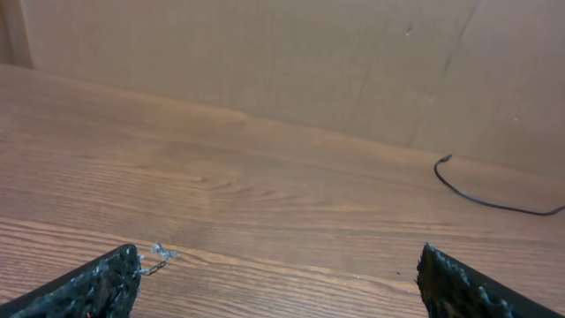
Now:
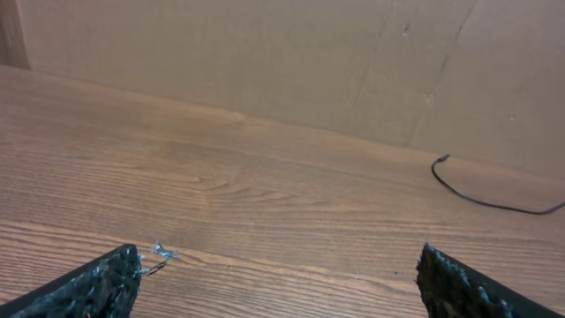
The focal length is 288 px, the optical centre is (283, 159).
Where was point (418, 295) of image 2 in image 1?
[419, 295]
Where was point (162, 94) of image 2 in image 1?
[165, 94]
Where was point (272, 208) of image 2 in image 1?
[274, 208]
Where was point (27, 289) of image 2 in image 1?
[31, 287]
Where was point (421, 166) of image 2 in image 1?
[424, 166]
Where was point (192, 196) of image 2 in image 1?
[194, 195]
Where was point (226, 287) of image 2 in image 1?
[228, 287]
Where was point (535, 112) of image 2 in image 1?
[539, 113]
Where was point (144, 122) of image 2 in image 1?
[146, 121]
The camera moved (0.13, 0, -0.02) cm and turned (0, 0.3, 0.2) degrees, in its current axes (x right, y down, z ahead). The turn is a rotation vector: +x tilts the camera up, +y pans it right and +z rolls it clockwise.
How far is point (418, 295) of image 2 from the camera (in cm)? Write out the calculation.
Same point in image 1: (419, 295)
Lens distortion: small
Without the rotation = (419, 295) rotated by (0, -0.3, -0.2) degrees = (418, 294)
Shift in y = 294 - 295 = -1 px, too small to triangulate
Estimated depth ≈ 30.1 cm
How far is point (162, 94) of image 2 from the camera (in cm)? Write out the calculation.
Same point in image 1: (165, 94)
Lens distortion: small
Without the rotation = (165, 94) rotated by (0, -0.3, -0.2) degrees = (163, 94)
Shift in x = 163 - 162 = 1 px, too small to triangulate
Estimated depth ≈ 60.6 cm
